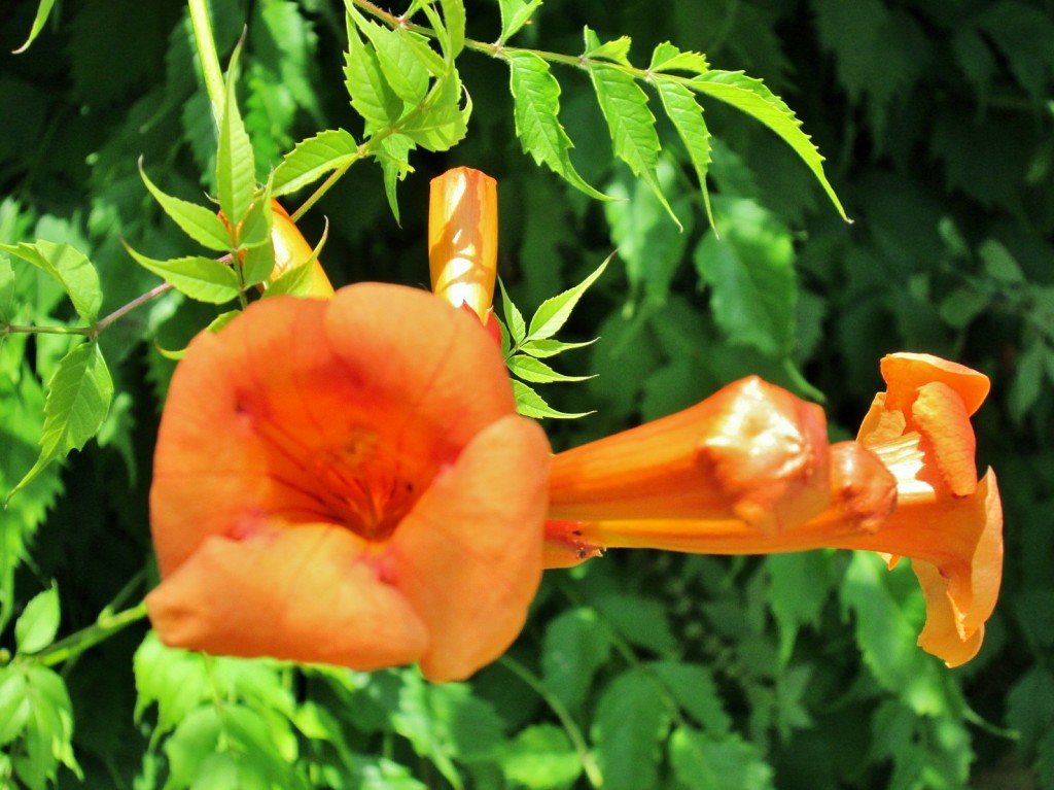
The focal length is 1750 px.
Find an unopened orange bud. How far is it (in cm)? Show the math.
Location: (464, 238)
Opposite edges: (461, 168), (482, 320)
Apparent size = sqrt((482 - 461)^2 + (320 - 168)^2) = 153 px
Physical size ≈ 2.8 cm
Distance = focal length * physical size / apparent size = 1750 * 2.8 / 153 = 32.0 cm
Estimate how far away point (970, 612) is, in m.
0.273
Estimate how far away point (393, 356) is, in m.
0.233
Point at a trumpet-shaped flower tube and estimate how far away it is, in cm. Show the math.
Location: (856, 510)
Opposite edges: (553, 478), (998, 500)
Apparent size = sqrt((998 - 553)^2 + (500 - 478)^2) = 446 px
Physical size ≈ 6.6 cm
Distance = focal length * physical size / apparent size = 1750 * 6.6 / 446 = 25.9 cm
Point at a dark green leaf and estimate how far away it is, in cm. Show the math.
Location: (541, 118)
Opposite edges: (513, 52), (590, 196)
Apparent size = sqrt((590 - 513)^2 + (196 - 52)^2) = 163 px
Physical size ≈ 3.0 cm
Distance = focal length * physical size / apparent size = 1750 * 3.0 / 163 = 32.2 cm
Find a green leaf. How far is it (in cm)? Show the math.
Location: (233, 158)
Opposite edges: (235, 49), (235, 225)
Apparent size = 225 - 49 = 176 px
Physical size ≈ 2.6 cm
Distance = focal length * physical size / apparent size = 1750 * 2.6 / 176 = 25.9 cm
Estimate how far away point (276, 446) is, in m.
0.238
